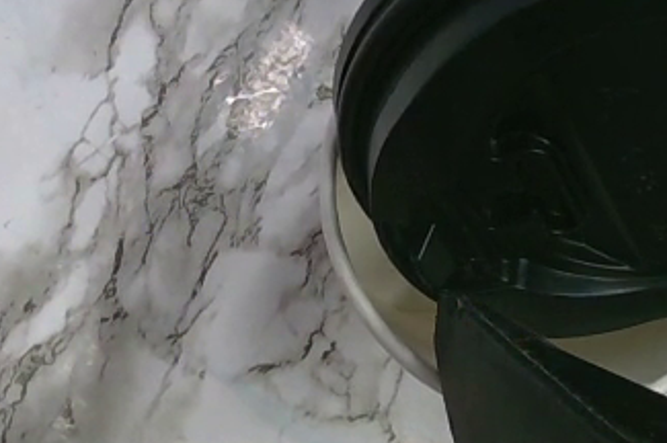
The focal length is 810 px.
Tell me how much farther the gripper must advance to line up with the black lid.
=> 0.6 cm.
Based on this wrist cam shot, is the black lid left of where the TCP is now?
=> No.
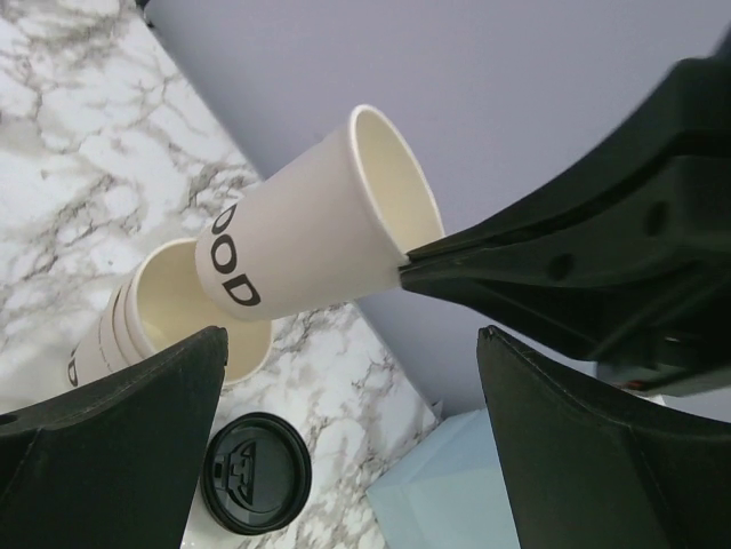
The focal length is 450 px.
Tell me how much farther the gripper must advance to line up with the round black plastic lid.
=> 3.6 cm.
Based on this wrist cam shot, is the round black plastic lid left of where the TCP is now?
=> Yes.
